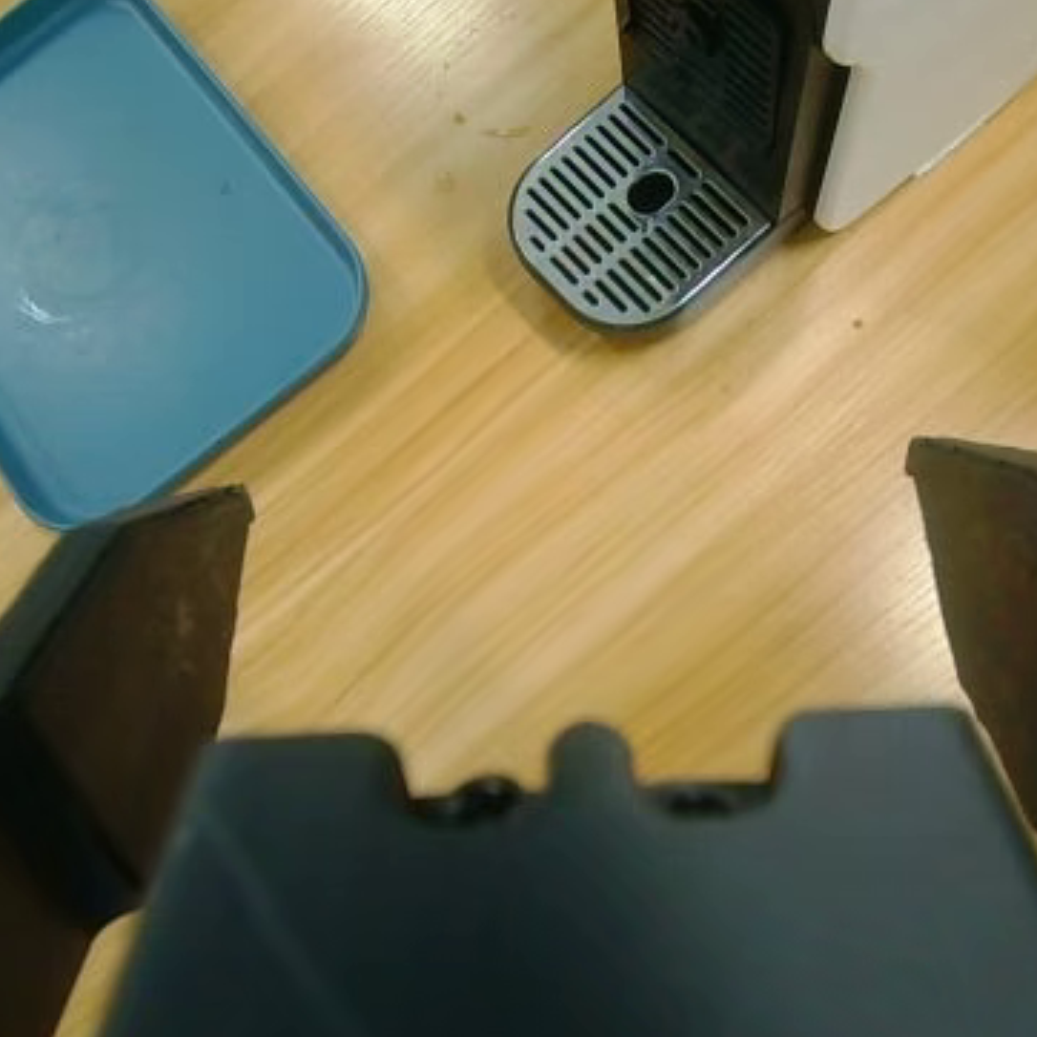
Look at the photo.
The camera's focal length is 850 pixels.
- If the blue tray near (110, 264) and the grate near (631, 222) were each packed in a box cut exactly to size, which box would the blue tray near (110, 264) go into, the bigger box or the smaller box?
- The bigger box
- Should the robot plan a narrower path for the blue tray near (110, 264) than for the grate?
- No
